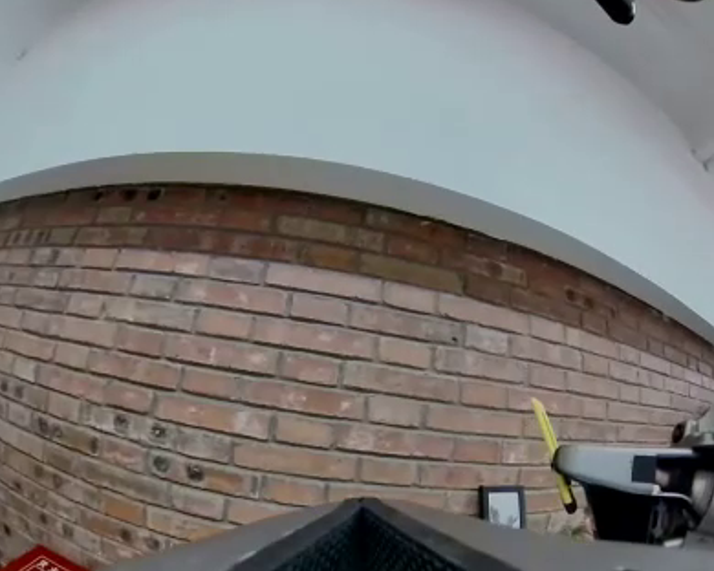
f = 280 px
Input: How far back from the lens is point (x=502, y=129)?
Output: 23.6 inches
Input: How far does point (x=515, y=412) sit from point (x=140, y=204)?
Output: 38.9 inches
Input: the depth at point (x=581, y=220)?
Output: 21.4 inches
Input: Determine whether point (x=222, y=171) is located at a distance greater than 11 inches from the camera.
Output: yes
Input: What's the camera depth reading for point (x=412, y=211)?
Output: 23.0 inches
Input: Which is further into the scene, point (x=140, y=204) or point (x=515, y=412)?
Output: point (x=140, y=204)
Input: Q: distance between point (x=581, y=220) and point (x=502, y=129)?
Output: 10.8 inches
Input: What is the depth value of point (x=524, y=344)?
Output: 22.2 inches
